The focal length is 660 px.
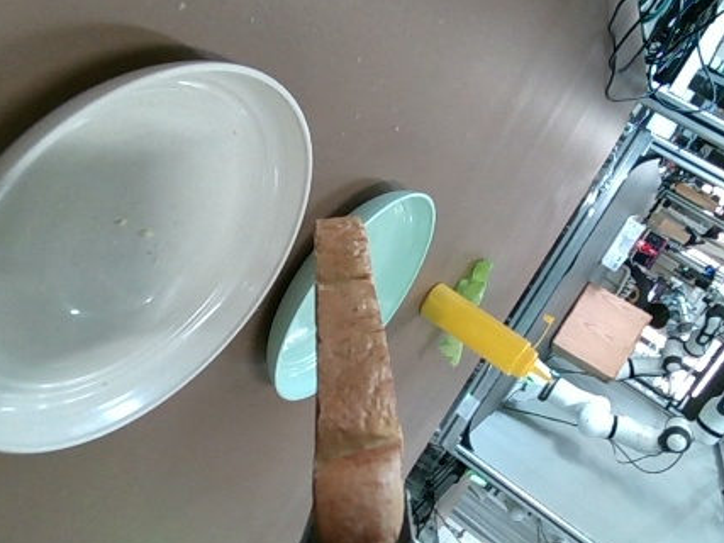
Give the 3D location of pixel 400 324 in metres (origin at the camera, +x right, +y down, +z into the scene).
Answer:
(0.049, 0.065, 0.803)

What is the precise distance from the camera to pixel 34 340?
0.964ft

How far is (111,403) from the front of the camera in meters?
0.35

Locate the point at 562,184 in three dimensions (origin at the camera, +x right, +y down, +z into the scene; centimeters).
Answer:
(35.0, -15.2, 112.6)

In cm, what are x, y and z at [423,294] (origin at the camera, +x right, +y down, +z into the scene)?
(7.5, 2.8, 79.9)

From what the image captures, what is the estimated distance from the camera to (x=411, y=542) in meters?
0.13

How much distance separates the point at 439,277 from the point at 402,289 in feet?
0.63

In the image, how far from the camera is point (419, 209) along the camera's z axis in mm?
555

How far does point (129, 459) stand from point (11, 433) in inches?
6.00

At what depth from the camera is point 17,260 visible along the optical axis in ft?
0.86

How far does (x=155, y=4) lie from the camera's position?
254mm

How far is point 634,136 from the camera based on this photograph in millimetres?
1881

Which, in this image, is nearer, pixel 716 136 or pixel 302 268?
pixel 302 268

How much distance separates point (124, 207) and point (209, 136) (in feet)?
0.17

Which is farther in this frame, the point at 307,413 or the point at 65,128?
the point at 307,413

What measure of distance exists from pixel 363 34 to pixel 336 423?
29.5cm

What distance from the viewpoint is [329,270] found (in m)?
0.18

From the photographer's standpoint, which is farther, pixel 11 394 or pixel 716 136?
pixel 716 136

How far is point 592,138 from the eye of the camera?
113.1 cm

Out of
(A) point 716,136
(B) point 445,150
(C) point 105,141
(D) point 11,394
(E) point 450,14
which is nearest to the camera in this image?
(C) point 105,141

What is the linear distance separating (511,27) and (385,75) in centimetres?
18.7

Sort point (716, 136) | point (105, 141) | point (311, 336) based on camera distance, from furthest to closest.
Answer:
point (716, 136) → point (311, 336) → point (105, 141)

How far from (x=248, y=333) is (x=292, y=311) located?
37mm
